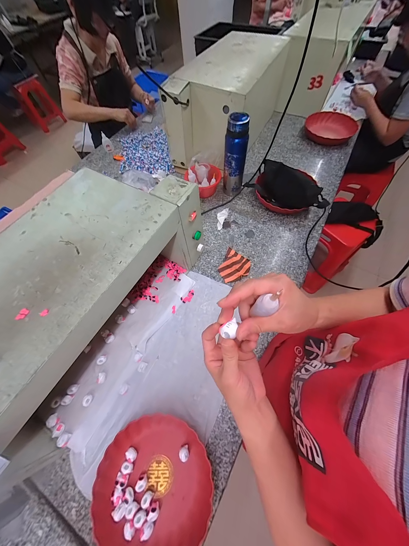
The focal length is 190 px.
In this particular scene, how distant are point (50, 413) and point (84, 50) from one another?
1.581m

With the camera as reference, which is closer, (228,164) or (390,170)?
(228,164)

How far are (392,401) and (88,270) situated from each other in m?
0.429

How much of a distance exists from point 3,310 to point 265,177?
2.753 feet

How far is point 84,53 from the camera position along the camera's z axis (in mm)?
957

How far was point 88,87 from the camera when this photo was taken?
1.011 meters

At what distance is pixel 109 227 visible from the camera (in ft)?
1.244

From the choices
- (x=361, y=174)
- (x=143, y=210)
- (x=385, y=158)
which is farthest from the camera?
(x=361, y=174)

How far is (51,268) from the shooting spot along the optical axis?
0.343 m

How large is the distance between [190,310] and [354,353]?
446mm

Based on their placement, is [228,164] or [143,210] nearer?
[143,210]

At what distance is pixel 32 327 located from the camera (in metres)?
0.295

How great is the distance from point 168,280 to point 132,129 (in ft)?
3.370

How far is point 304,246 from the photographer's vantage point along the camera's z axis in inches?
26.77

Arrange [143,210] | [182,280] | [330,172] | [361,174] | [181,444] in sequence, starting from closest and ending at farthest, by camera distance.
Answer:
[143,210]
[181,444]
[182,280]
[330,172]
[361,174]

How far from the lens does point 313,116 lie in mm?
979

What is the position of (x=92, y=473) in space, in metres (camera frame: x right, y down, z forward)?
(-0.259, 0.460, 0.427)

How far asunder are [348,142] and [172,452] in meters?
1.422

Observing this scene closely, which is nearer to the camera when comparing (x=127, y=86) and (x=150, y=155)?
(x=150, y=155)

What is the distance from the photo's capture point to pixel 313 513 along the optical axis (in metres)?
0.179

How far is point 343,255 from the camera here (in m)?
1.039

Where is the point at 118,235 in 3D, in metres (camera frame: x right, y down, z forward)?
(-0.172, -0.075, 0.370)

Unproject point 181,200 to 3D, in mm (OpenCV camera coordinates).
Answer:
(-51, -161, 414)
